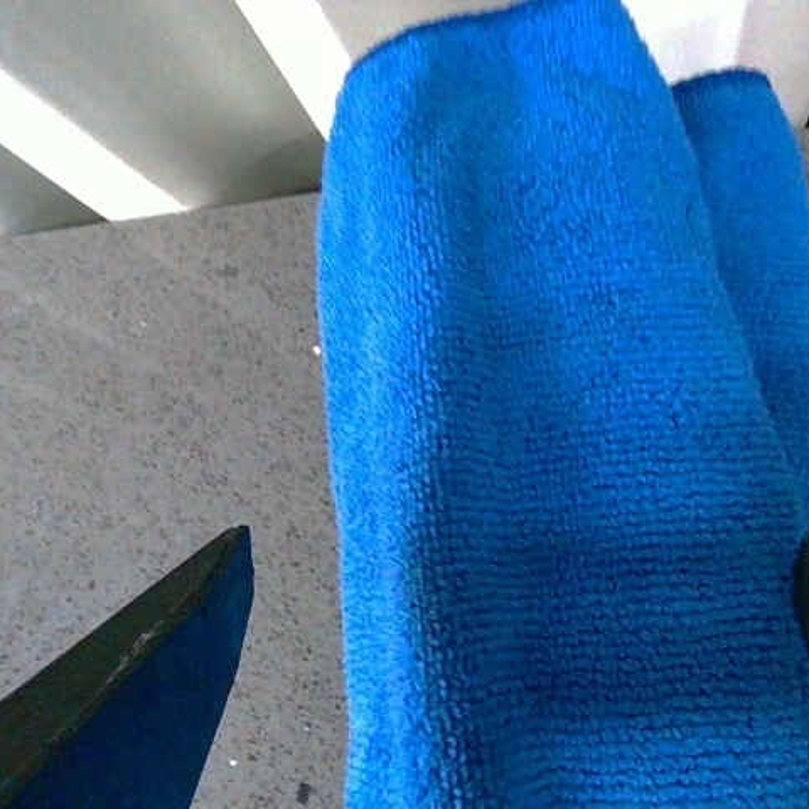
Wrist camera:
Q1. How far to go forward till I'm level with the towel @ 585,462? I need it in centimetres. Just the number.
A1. 1.5

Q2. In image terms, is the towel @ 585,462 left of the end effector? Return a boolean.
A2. false

